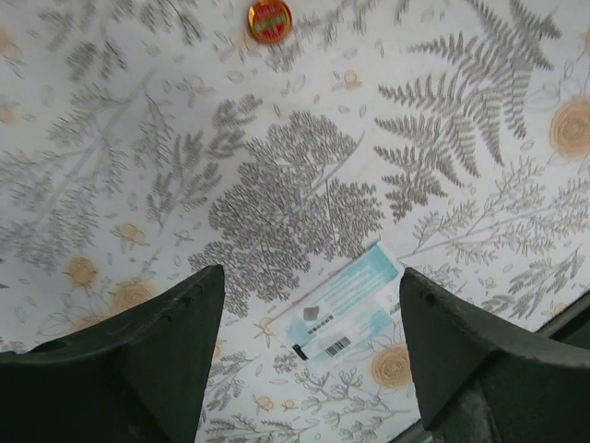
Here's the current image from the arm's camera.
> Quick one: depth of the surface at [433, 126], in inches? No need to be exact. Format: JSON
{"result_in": 10}
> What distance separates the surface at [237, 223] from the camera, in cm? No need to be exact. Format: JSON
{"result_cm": 27}
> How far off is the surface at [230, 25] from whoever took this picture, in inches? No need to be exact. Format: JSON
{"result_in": 9}
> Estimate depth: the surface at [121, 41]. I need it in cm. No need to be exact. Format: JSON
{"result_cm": 24}
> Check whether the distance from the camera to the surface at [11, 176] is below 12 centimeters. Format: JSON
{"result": false}
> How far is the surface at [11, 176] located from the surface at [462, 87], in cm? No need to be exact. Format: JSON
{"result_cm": 29}
